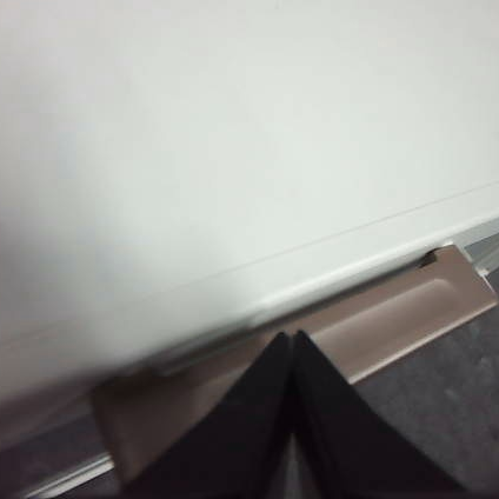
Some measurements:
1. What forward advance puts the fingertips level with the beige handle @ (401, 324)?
4.3 cm.
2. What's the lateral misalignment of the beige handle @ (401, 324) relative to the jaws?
Right by 3.4 cm.
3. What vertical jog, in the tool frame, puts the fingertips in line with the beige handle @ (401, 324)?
Down by 2.1 cm.
